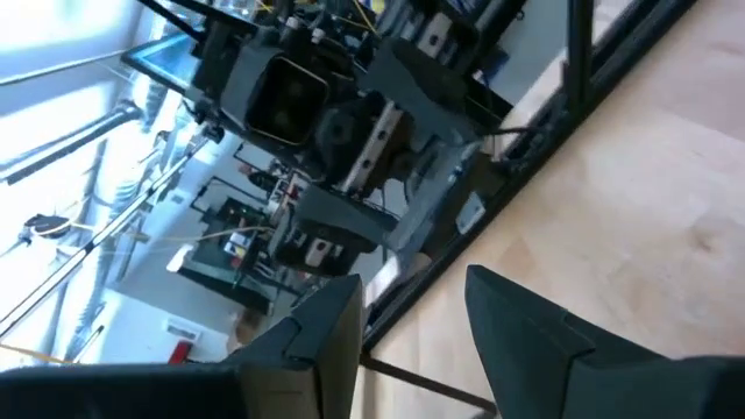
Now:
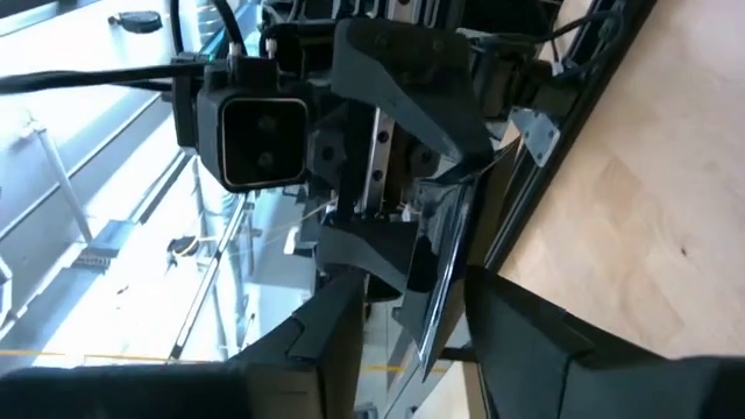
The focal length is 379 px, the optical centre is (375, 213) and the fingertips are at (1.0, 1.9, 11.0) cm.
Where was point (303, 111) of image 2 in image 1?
[324, 92]
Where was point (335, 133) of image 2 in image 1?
[349, 117]
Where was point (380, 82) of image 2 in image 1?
[407, 85]
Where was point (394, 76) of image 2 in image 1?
[418, 85]
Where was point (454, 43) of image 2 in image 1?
[457, 86]
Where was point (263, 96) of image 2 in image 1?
[302, 66]
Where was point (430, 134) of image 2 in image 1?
[441, 125]
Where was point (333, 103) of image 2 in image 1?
[348, 96]
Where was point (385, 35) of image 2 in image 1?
[416, 57]
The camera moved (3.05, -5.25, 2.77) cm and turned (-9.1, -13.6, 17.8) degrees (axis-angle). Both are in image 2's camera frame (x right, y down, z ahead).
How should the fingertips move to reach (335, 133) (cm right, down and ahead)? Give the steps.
Match in image 1: (349, 117)
Lens distortion: small
Corrected for the turn = (349, 117) rotated by (9.1, 13.6, -17.8) degrees = (400, 49)
Shift in y = 49 − 133 = -84 px
Pixels from centre = 49 − 213 = -164 px
Depth = (focal length × move down − pixels from centre × move ahead) / shift = (379 × (-5.25) − (-164) × 2.77) / (-84) = (-1989.75 − (-454.28)) / (-84) = -1535.47 / (-84) = 18.3 cm
Right of the camera = (x − centre x) × depth / focal length = (335 − 375) × 18.3 / 379 = -1.9 cm
Down from the camera = (y − centre y) × depth / focal length = (133 − 213) × 18.3 / 379 = -3.9 cm
Offset = (right, down, depth) − fingertips = (-1.9, -3.9, 18.3) − (1.0, 1.9, 11.0) = (-2.9, -5.8, 7.3) cm
Between the fingers? no
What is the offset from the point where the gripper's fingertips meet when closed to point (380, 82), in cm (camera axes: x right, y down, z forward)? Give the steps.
Match in image 1: (407, 85)
Lens distortion: small
Corrected for the turn = (407, 85) rotated by (9.1, 13.6, -17.8) degrees = (449, -11)
Shift in y = -11 − 82 = -93 px
Pixels from centre = -11 − 213 = -224 px
Depth = (focal length × move down − pixels from centre × move ahead) / shift = (379 × (-5.25) − (-224) × 2.77) / (-93) = (-1989.75 − (-620.48)) / (-93) = -1369.27 / (-93) = 14.7 cm
Right of the camera = (x − centre x) × depth / focal length = (380 − 375) × 14.7 / 379 = 0.2 cm
Down from the camera = (y − centre y) × depth / focal length = (82 − 213) × 14.7 / 379 = -5.1 cm
Offset = (right, down, depth) − fingertips = (0.2, -5.1, 14.7) − (1.0, 1.9, 11.0) = (-0.8, -7.0, 3.7) cm
Between the fingers? no
